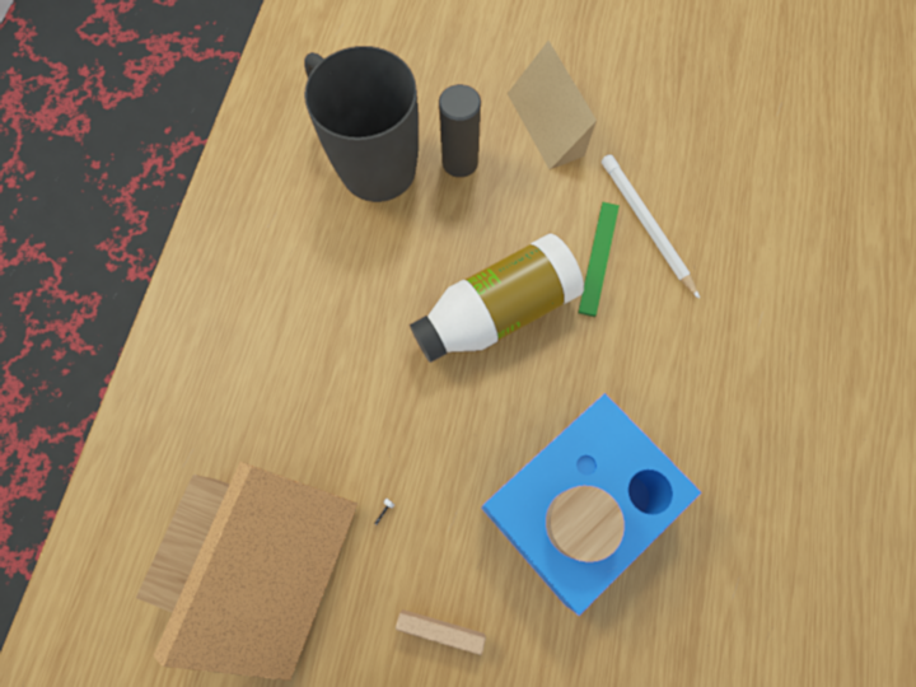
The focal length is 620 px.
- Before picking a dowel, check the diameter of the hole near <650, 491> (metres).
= 0.026
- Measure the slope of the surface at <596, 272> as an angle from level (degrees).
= 0
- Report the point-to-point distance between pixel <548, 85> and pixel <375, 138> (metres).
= 0.161
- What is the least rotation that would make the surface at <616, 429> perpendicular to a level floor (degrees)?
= 90
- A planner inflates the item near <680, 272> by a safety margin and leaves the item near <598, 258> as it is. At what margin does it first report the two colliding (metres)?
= 0.008
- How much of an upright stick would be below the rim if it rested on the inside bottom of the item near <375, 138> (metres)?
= 0.086
